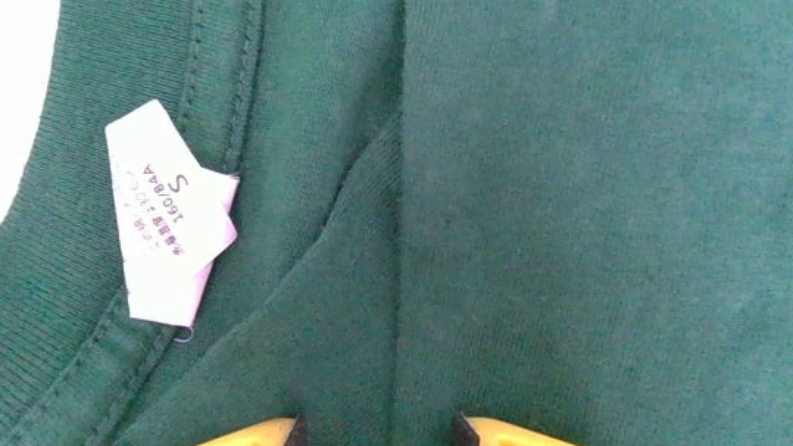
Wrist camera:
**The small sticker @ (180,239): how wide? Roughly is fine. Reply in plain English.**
Somewhere near 17 mm.

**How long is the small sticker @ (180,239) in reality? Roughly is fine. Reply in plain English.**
close to 32 mm

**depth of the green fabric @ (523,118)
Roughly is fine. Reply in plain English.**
85 mm.

